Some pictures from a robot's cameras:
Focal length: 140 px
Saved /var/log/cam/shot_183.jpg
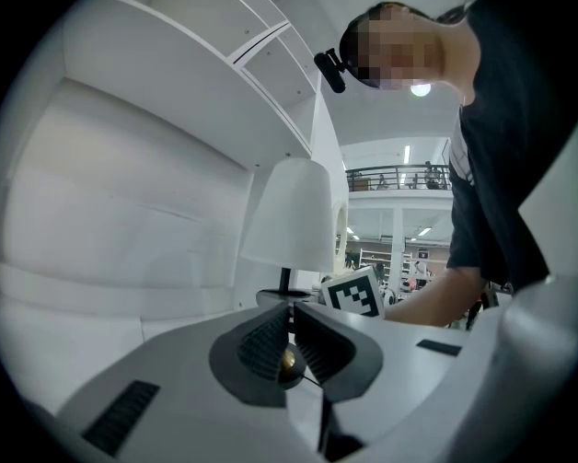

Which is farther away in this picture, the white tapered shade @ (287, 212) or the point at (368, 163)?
That would be the point at (368, 163).
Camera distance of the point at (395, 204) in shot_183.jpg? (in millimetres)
I'd estimate 2804 mm.
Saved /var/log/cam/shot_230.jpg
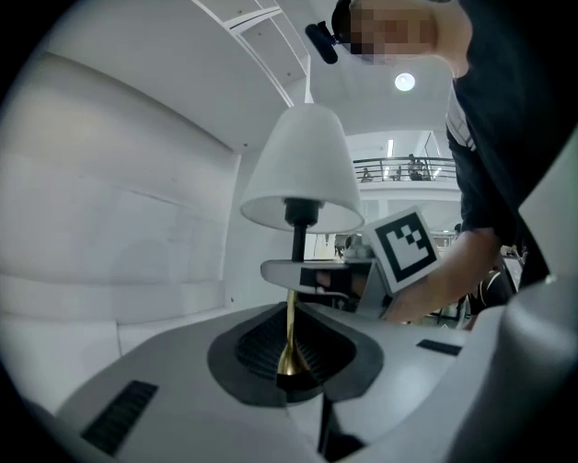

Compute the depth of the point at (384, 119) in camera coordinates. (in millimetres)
It's about 3100 mm away.
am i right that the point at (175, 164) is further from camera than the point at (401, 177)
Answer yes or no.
no
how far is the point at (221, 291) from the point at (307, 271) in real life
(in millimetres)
341 mm
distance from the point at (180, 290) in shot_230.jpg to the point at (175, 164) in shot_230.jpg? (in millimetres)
About 299 mm apart.
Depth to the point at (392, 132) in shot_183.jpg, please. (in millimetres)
Somewhere near 3121 mm.
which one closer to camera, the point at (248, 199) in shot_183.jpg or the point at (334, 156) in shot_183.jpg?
I'd say the point at (248, 199) in shot_183.jpg.
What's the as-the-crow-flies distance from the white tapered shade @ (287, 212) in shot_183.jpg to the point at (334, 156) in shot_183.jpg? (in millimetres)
It comes to 1469 mm.
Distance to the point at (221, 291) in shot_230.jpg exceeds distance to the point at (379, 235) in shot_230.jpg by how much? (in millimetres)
by 252 mm
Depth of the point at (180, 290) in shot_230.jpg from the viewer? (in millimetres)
Depth: 267 mm.
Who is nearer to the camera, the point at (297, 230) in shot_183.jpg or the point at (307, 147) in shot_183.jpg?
The point at (297, 230) in shot_183.jpg is closest.
